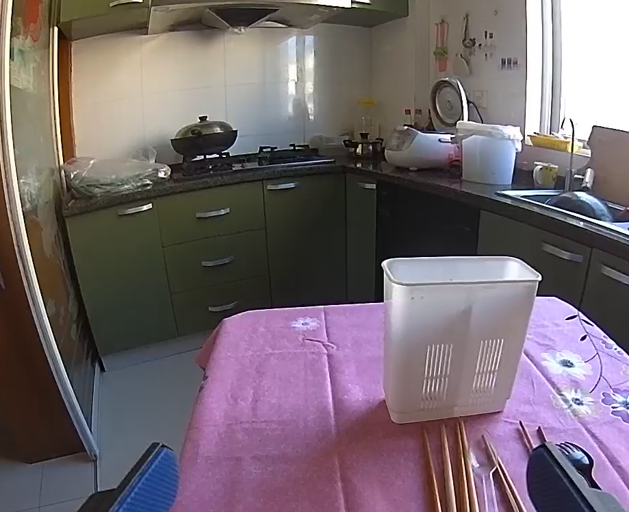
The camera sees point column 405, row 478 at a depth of 12.9 inches.
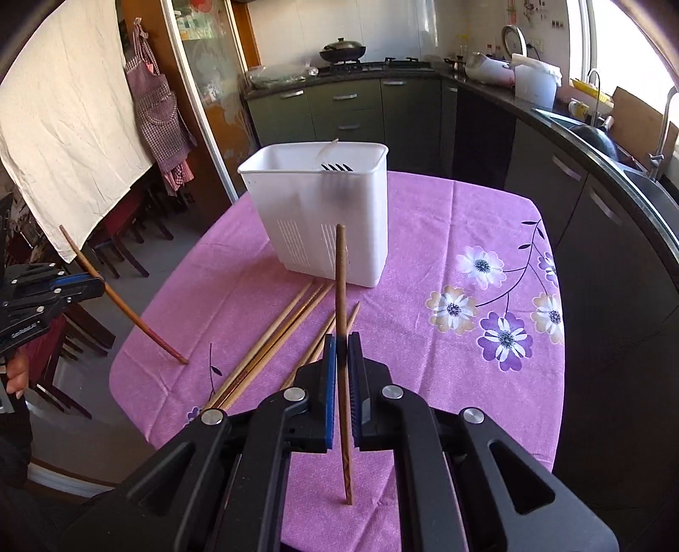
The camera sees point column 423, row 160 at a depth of 67.2 inches.
